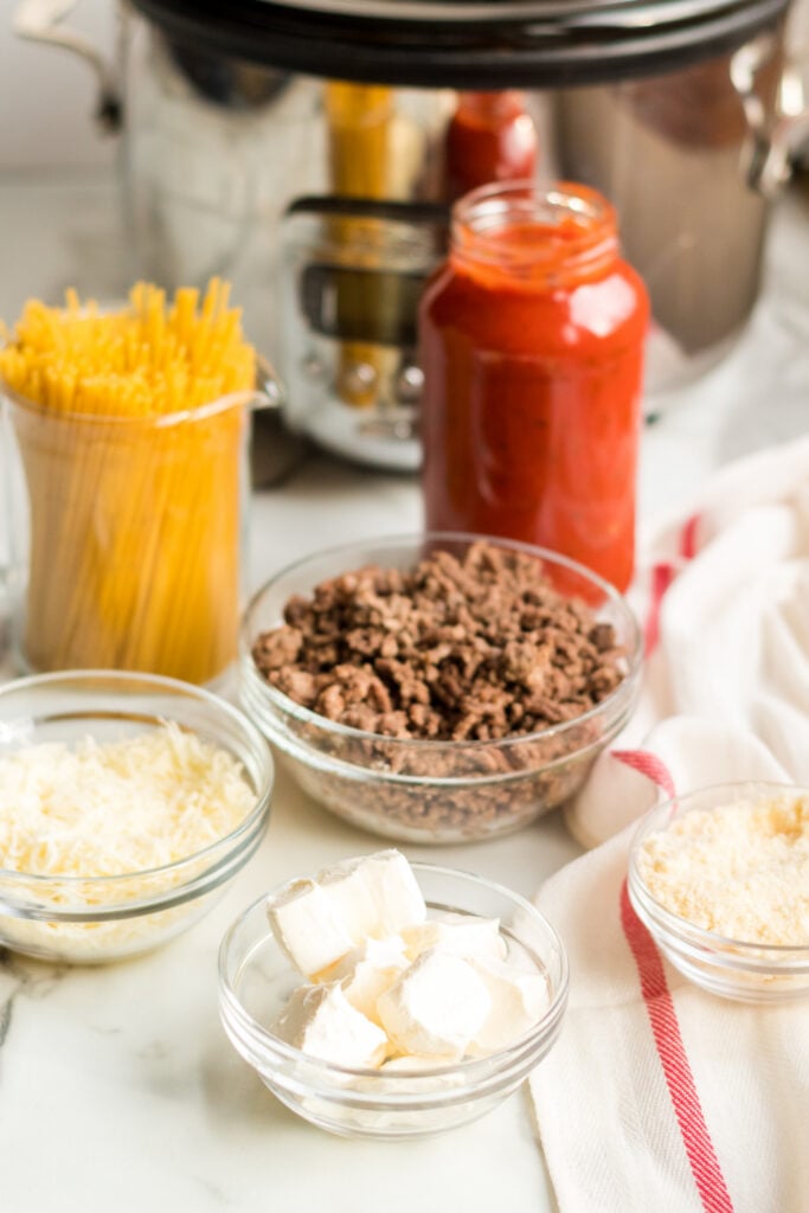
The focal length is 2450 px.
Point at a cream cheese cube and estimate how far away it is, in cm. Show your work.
Pixel: (331, 1027)
Edges: (287, 1005), (385, 1057)
Apparent size = √((385 − 287)² + (1057 − 1005)²) = 111 px
Real size ≈ 3.3 cm
Depth = focal length × real size ÷ apparent size = 2450 × 3.3 ÷ 111 = 72.8 cm
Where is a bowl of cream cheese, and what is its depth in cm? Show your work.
Pixel: (392, 996)
Edges: (219, 994), (566, 994)
Apparent size = 566 − 219 = 347 px
Real size ≈ 10.6 cm
Depth = focal length × real size ÷ apparent size = 2450 × 10.6 ÷ 347 = 74.8 cm
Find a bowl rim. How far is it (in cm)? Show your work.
Pixel: (424, 742)
Edges: (239, 647), (643, 647)
Apparent size = 643 − 239 = 404 px
Real size ≈ 14.6 cm
Depth = focal length × real size ÷ apparent size = 2450 × 14.6 ÷ 404 = 88.5 cm
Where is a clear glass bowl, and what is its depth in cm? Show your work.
Pixel: (434, 767)
Edges: (244, 701), (615, 735)
Apparent size = √((615 − 244)² + (735 − 701)²) = 373 px
Real size ≈ 13.1 cm
Depth = focal length × real size ÷ apparent size = 2450 × 13.1 ÷ 373 = 86.0 cm
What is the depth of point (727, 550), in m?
1.02
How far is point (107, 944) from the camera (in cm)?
81.4
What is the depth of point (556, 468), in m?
0.98
